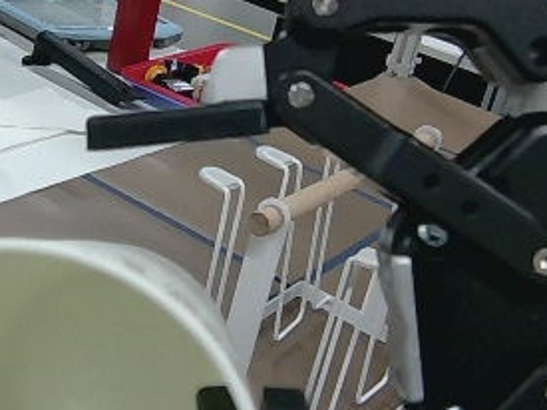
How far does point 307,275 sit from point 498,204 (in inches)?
21.83

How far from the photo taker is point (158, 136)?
191mm

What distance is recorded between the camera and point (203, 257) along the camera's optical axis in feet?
2.615

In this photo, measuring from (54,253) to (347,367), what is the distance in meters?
0.540

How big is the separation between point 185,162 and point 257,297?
0.470 meters

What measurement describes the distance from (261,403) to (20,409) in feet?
0.234

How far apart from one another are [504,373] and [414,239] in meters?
0.032

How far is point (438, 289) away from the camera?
0.191 metres

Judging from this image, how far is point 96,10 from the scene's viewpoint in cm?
152.7

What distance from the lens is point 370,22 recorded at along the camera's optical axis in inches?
7.34

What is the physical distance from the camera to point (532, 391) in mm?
189

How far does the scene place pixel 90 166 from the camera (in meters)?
1.069

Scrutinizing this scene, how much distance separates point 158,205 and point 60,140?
1.023 ft

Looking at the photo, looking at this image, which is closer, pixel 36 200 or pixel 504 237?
pixel 504 237

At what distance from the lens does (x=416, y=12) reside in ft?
0.612

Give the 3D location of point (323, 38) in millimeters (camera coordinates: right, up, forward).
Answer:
(10, 34, 186)

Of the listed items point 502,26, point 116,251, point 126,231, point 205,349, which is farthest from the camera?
point 126,231

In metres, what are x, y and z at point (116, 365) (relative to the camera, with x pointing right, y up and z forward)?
(-0.034, -0.035, 0.204)

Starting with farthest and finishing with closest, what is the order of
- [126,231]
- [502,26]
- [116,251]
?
[126,231] → [502,26] → [116,251]

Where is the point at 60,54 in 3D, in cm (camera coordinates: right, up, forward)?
(-31.0, 21.8, 131.3)

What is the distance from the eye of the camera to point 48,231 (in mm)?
767

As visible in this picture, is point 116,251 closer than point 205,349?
No

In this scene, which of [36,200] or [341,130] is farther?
[36,200]
